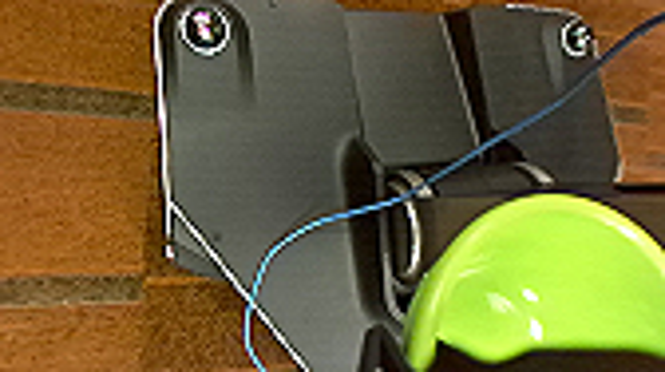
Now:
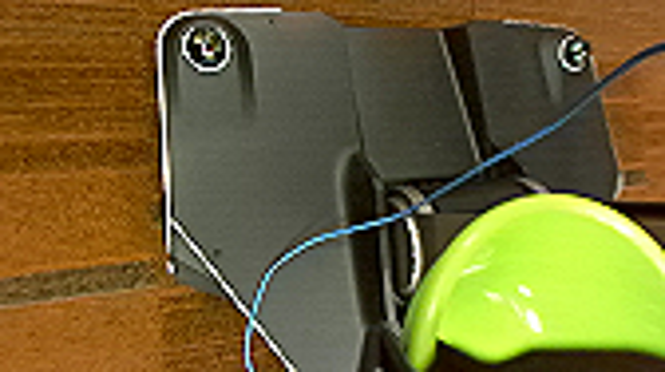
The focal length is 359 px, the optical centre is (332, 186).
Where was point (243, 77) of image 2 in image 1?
[243, 61]
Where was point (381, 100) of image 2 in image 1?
[382, 85]
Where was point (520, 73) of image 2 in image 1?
[522, 57]
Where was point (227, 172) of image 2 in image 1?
[227, 156]
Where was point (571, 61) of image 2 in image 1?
[574, 45]
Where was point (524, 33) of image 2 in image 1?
[528, 17]
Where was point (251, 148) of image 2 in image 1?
[250, 132]
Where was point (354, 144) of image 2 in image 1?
[354, 128]
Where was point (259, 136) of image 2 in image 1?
[258, 120]
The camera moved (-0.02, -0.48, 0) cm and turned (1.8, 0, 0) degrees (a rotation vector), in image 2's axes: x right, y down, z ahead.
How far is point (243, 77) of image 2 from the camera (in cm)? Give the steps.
In image 1: (243, 61)
Lens distortion: small
With the camera's turn undone = (243, 61) rotated by (-1.8, 0, 0) degrees = (244, 74)
Disparity in y = 74 - 77 = -3 px, too small to triangulate
Depth ≈ 42.8 cm
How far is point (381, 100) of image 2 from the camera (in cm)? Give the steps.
In image 1: (382, 85)
Lens distortion: small
With the camera's turn undone = (382, 85) rotated by (-1.8, 0, 0) degrees = (382, 97)
Disparity in y = 97 - 100 = -3 px, too small to triangulate
Depth ≈ 51.0 cm
